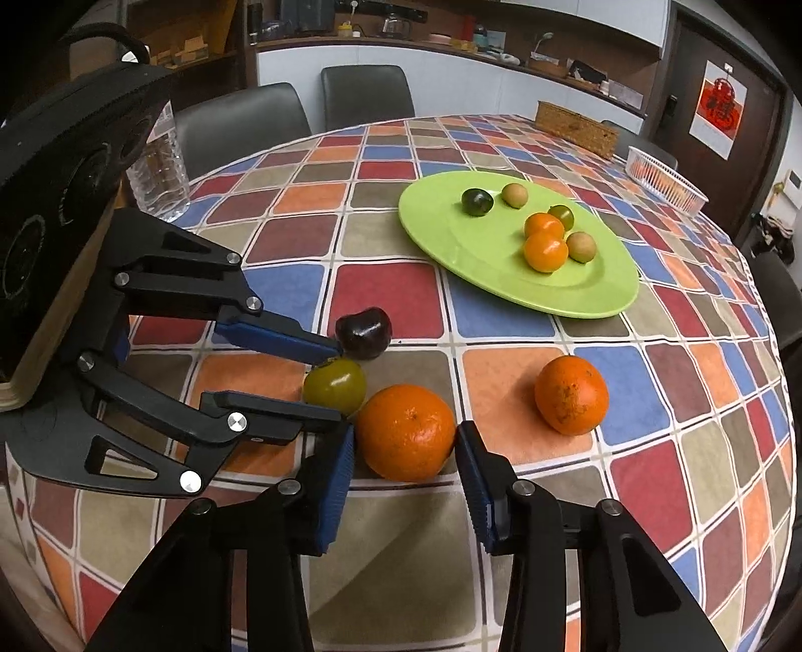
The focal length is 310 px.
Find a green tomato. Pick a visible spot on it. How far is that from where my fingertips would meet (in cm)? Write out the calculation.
Where the fingertips would meet: pixel (408, 431), depth ≈ 12.9 cm
Green tomato: pixel (335, 385), depth ≈ 12.8 cm
Ahead = object depth - fingertip depth = 12.8 - 12.9 = -0.1 cm
Right of the fingertips ≈ -3.1 cm
Down from the fingertips ≈ -2.0 cm
Total distance = sqrt(ahead^2 + right^2 + down^2) = sqrt((-0.1)^2 + (-3.1)^2 + (-2.0)^2) = 3.7 cm
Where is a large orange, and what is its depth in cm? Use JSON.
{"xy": [405, 426], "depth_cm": 10.9}
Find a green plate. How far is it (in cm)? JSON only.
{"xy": [480, 250], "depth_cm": 22.6}
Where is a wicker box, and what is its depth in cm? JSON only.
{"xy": [552, 118], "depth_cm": 64.3}
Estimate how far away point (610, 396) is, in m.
0.158
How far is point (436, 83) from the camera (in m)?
1.041
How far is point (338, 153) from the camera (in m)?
0.373
